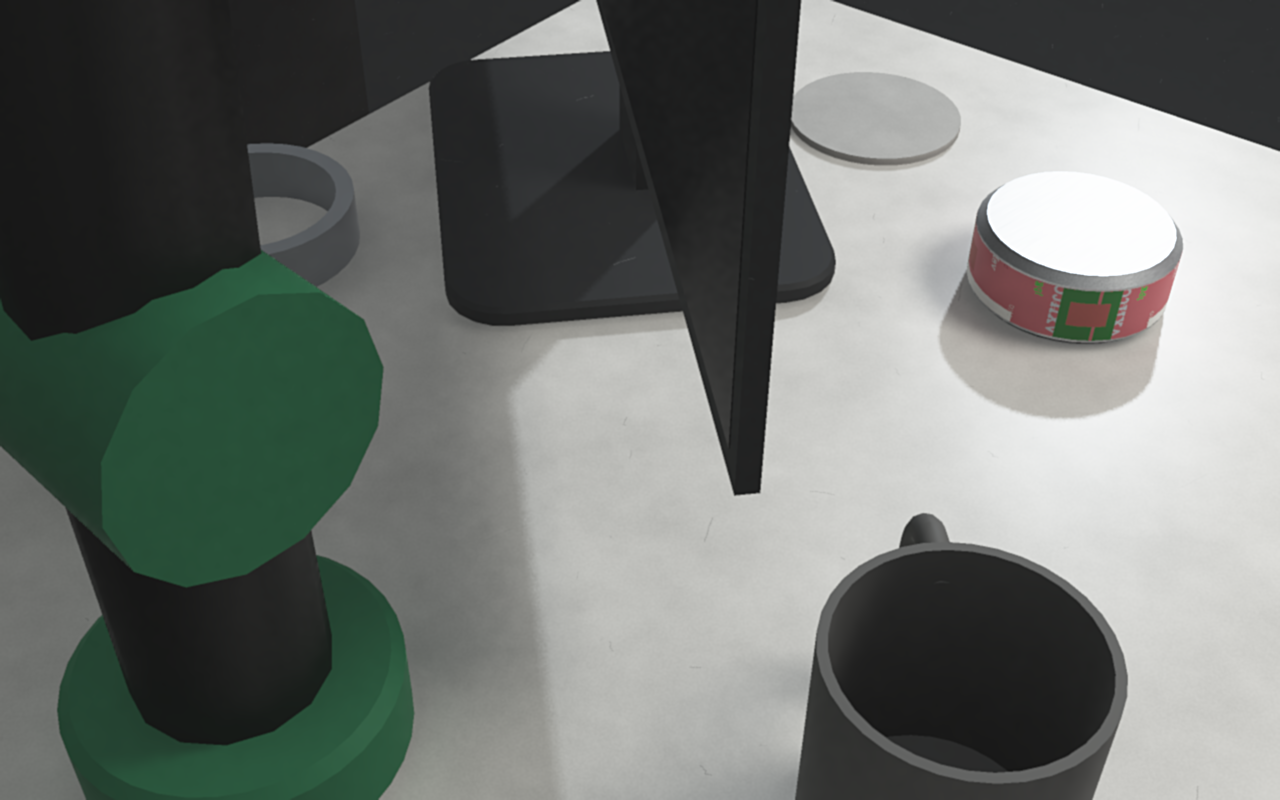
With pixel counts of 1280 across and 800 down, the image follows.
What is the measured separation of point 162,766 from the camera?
1.356ft

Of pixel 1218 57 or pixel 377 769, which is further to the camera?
pixel 1218 57

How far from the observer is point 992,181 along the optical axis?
70.9 cm

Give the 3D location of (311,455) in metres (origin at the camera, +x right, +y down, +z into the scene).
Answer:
(-0.080, 0.013, 0.361)

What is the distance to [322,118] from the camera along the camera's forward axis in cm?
117.6

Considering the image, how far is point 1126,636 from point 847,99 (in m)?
0.356

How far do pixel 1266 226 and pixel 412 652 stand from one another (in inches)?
17.38

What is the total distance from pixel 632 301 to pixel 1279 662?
282 millimetres

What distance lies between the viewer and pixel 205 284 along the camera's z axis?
32.7 centimetres

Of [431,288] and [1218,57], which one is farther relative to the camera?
[1218,57]

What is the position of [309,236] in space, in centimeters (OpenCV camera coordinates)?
(-14.0, -6.9, 62.8)

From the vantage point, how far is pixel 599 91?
2.468 feet

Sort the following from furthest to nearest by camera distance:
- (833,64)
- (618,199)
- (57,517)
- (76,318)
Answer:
(833,64) > (618,199) > (57,517) > (76,318)

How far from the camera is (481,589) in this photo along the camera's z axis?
0.510 metres

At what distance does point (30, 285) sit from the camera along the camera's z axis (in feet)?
1.051

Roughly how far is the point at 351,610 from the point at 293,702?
0.135 feet

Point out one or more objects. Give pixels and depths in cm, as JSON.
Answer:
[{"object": "can", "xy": [1074, 257], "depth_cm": 60.2}, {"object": "mug", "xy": [959, 679], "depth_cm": 44.0}]

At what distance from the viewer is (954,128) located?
739 millimetres
